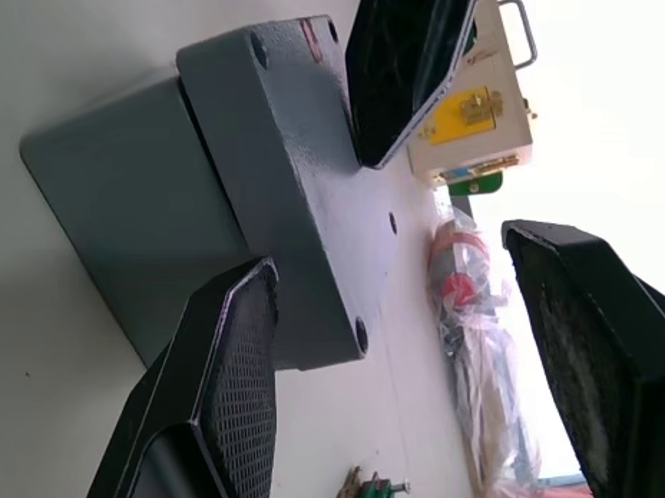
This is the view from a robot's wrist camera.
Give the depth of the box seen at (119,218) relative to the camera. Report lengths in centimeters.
10.7 centimeters

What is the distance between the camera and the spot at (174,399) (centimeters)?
6.6 centimeters

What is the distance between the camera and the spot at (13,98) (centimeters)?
9.7 centimeters

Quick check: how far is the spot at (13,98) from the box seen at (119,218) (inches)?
1.1 inches

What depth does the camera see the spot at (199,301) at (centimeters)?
9.0 centimeters

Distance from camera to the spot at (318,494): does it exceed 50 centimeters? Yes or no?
No

